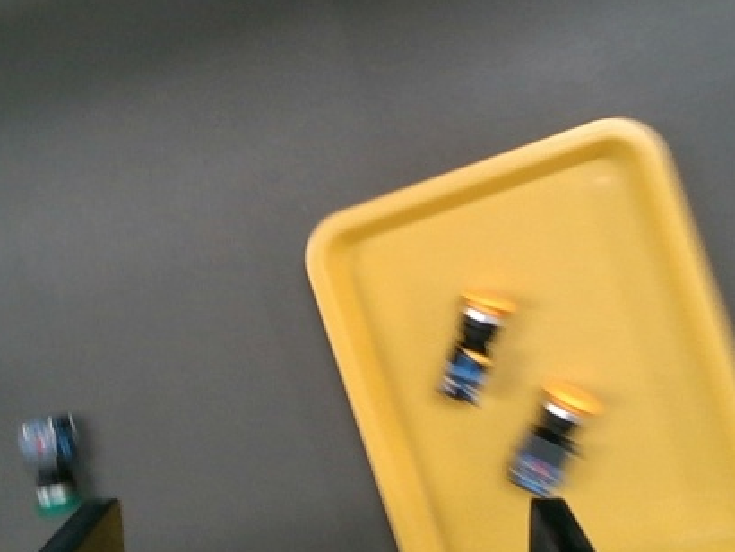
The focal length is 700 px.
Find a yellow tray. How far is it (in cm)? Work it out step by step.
Position in the image: (570, 226)
Edge pixels: (367, 454), (730, 334)
Size in pixels = sqrt((730 - 367)^2 + (454 - 334)^2) = 382 px
Real size ≈ 27.0 cm
Distance from the camera = focal length * real size / size in pixels = 700 * 27.0 / 382 = 49.5 cm
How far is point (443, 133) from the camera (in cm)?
52.4
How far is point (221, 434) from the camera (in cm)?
57.4
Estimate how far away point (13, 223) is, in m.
0.60
